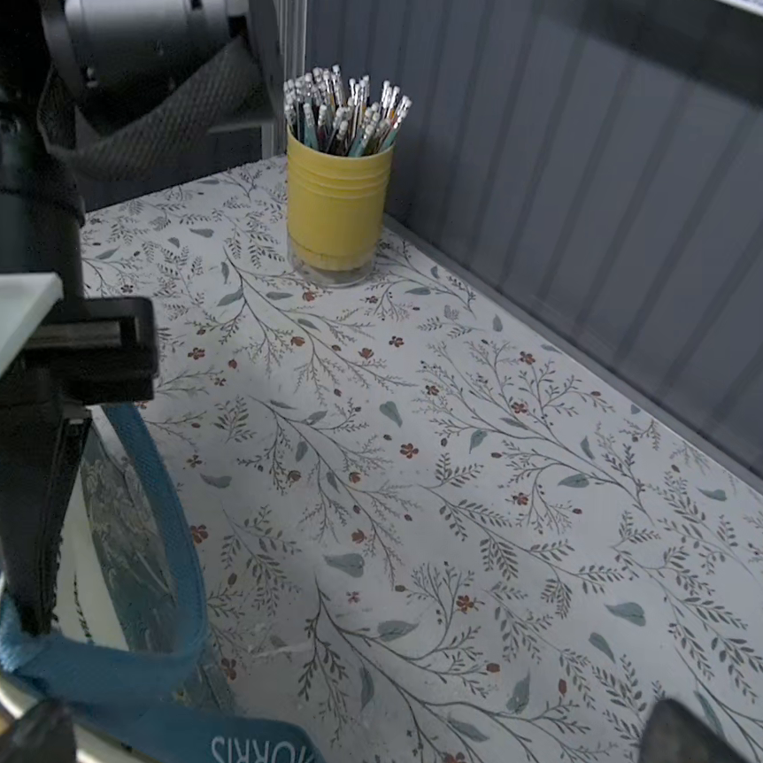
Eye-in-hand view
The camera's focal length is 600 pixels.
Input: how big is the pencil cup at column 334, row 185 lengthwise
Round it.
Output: 15 cm
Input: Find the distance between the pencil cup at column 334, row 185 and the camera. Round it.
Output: 61 cm
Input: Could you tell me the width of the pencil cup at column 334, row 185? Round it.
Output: 10 cm
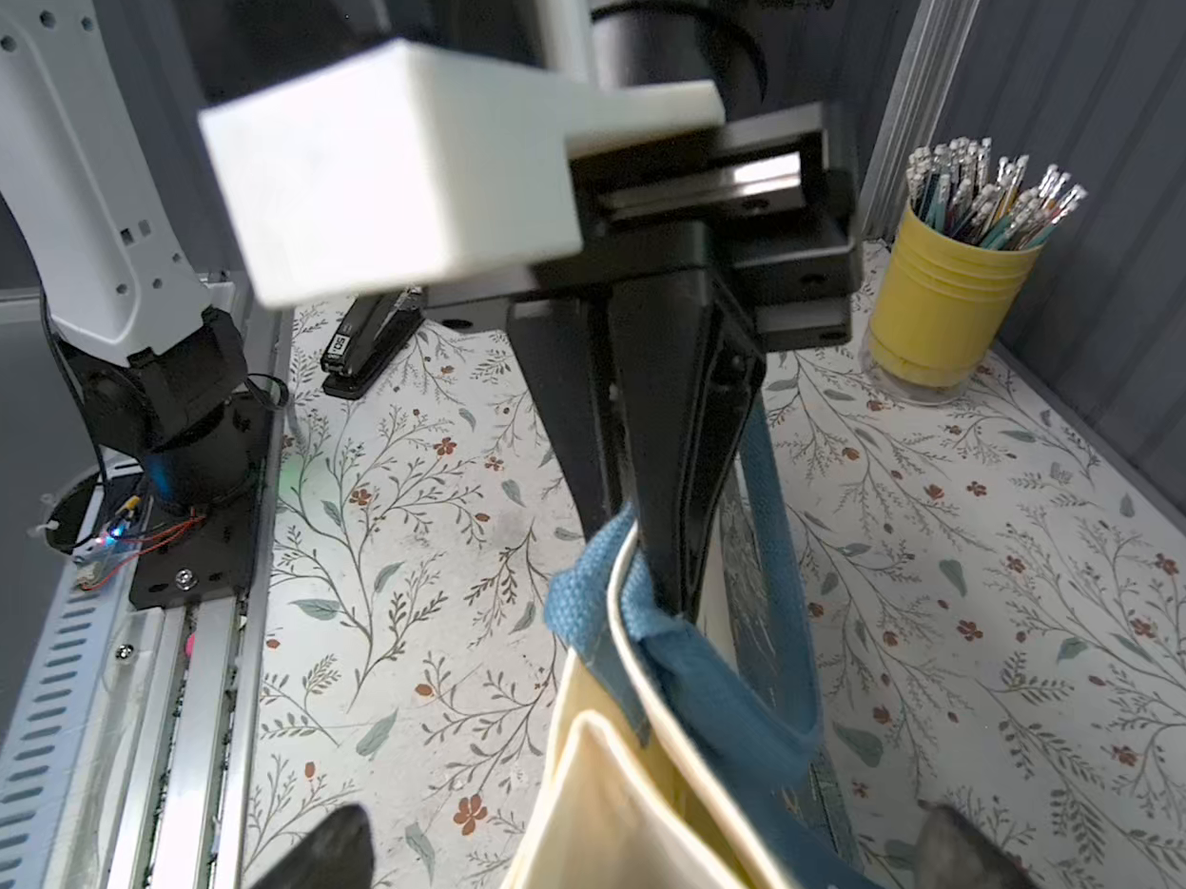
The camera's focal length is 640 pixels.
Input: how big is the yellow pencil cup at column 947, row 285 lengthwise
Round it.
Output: 14 cm
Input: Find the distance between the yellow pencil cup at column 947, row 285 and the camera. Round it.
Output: 53 cm
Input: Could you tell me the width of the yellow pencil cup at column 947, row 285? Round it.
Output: 10 cm
